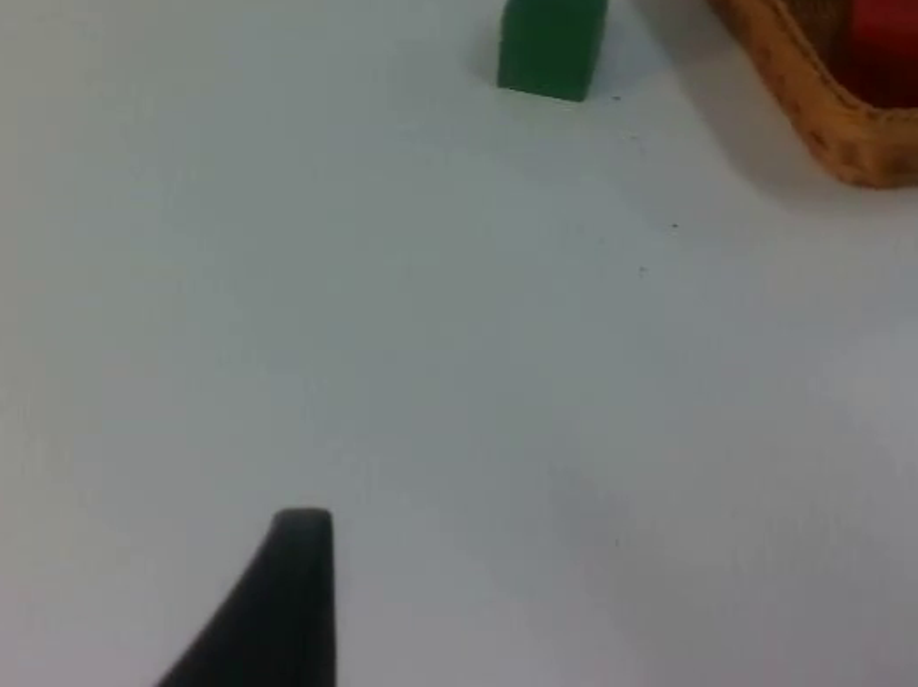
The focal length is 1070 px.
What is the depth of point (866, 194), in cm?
54.2
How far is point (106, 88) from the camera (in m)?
0.614
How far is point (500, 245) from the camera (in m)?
0.528
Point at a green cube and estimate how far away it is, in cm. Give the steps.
Position in the image: (551, 28)
Edges: (500, 22), (602, 39)
Span in pixels = √((602 − 500)² + (39 − 22)²) = 103 px
True span ≈ 5.4 cm
Distance = focal length × true span ÷ span in pixels = 1070 × 5.4 ÷ 103 = 56.1 cm
